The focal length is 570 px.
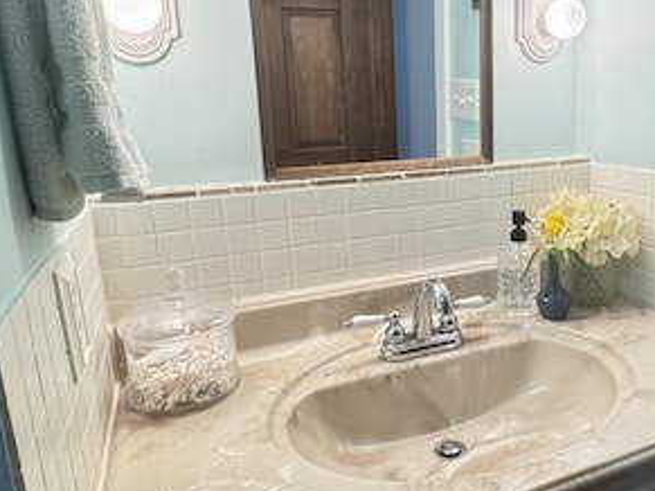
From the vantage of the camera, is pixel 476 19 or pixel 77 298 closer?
pixel 77 298

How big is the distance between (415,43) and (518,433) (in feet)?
2.45

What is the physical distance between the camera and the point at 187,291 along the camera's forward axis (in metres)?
1.05

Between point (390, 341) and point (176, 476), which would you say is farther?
point (390, 341)

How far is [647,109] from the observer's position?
3.22 ft

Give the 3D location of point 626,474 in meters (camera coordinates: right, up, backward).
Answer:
(0.36, -0.28, -0.63)

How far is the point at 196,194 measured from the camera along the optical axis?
40.3 inches

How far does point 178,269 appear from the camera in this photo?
1.02 metres

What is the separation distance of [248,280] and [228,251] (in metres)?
0.06

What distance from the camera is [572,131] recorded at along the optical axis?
3.85 feet

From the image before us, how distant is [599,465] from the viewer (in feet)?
2.06

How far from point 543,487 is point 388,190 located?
621mm

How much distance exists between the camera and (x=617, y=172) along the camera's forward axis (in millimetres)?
1077

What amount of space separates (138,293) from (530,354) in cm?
68

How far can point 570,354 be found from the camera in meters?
0.96

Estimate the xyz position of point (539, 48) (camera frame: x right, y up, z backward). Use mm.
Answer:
(445, 415, -1122)

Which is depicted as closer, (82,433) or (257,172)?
(82,433)

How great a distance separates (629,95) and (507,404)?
2.11 feet

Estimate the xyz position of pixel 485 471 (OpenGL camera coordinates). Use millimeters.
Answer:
(190, -269, -666)

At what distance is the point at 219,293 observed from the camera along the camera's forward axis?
41.9 inches

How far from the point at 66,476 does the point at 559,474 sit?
494 mm
